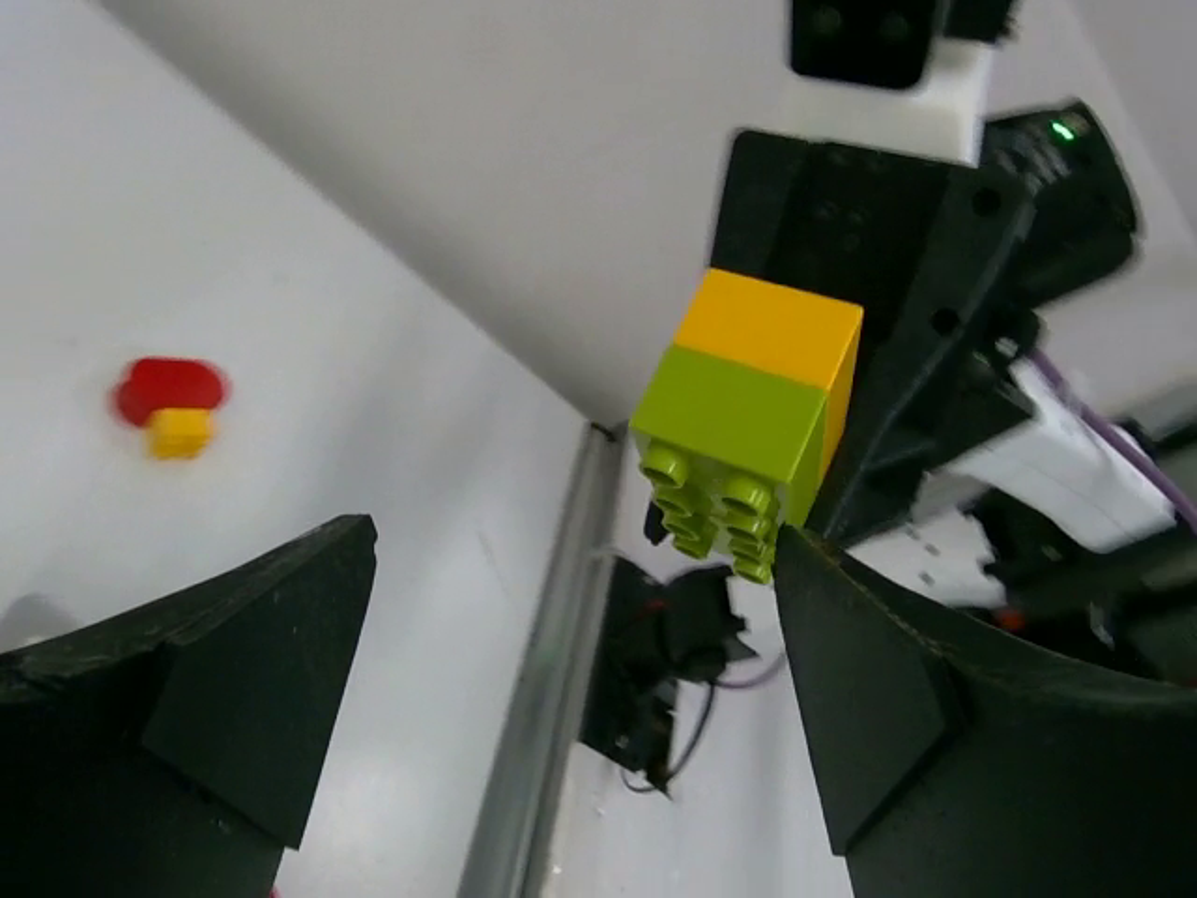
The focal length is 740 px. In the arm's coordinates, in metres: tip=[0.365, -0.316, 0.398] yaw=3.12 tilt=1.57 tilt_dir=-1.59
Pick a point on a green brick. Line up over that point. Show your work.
Green brick: pixel (730, 434)
Spot straight below the gripper: (87, 837)
Error right in the picture ≈ 0.008 m
Error up in the picture ≈ 0.009 m
Picture right, in the arm's axes = (cos(yaw), sin(yaw)) = (cos(3.12), sin(3.12)) = (-1.000, 0.022)
Picture up, in the arm's axes = (-sin(yaw), cos(yaw)) = (-0.022, -1.000)
Move = error right × picture right + error up × picture up = 0.008 × (-1.000, 0.022) + 0.009 × (-0.022, -1.000) = (-0.008, -0.009) m
Goal = tip + move = (0.365, -0.316) + (-0.008, -0.009) = (0.357, -0.325) m
Length of the move = √((-0.008)² + (-0.009)²) = 0.012 m
Lined up already (within 0.02 m)? 0.012 < 0.02, so yes
